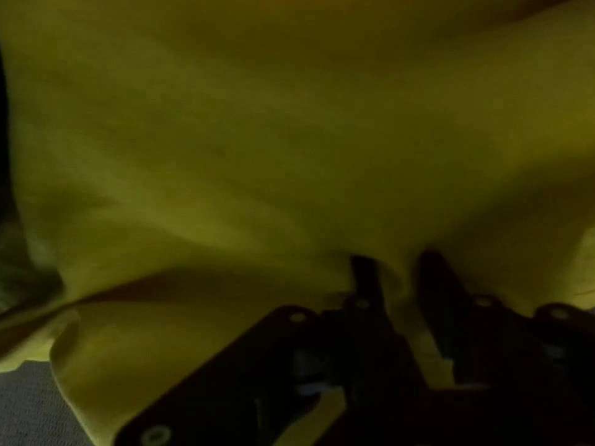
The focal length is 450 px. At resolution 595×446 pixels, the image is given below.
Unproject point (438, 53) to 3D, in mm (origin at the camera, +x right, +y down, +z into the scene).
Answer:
(41, -49, 130)

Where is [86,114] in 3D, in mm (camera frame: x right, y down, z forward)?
(-67, -35, 149)

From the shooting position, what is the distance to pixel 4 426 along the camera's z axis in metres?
0.346

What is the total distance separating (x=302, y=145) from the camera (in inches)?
5.69

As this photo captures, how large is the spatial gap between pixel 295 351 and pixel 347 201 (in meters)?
0.058

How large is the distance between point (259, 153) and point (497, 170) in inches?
3.02

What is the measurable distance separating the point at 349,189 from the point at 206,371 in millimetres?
76

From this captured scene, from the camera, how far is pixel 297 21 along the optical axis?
13.6 centimetres

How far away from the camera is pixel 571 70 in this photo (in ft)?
0.430

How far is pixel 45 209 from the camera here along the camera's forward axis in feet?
0.541

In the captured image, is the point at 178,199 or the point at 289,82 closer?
the point at 289,82

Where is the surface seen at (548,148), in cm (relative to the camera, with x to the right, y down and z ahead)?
(8.0, -2.4, 14.1)

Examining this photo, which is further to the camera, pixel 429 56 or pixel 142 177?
pixel 142 177

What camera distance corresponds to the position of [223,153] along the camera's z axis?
15.0 cm

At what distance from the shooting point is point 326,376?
0.121 metres

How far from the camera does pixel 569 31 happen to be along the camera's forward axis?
0.420ft

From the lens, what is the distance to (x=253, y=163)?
0.496ft

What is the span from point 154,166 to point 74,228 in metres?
0.040

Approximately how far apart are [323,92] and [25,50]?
93mm

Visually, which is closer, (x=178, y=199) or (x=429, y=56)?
(x=429, y=56)

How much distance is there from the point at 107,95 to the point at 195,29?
35 mm
